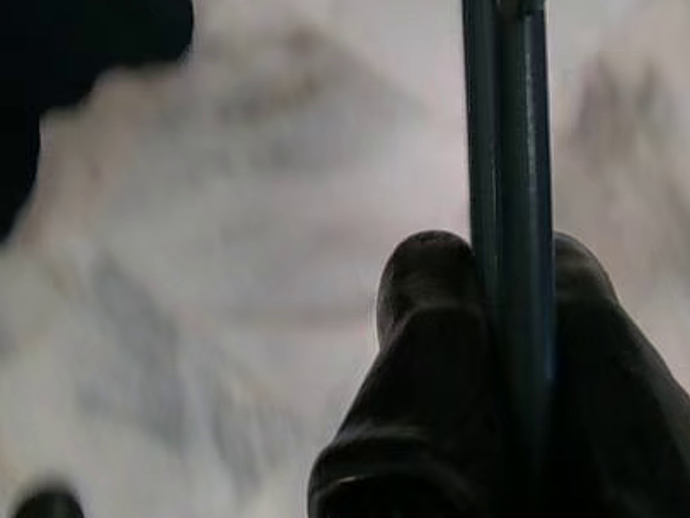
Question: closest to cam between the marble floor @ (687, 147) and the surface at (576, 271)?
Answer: the surface at (576, 271)

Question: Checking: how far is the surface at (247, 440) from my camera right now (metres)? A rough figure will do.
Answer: 0.67 m

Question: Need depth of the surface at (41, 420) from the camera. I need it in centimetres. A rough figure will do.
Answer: 69 cm

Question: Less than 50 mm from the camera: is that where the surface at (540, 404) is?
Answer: nope

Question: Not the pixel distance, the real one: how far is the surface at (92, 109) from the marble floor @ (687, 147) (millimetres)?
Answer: 625 mm

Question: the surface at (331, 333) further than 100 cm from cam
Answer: nope

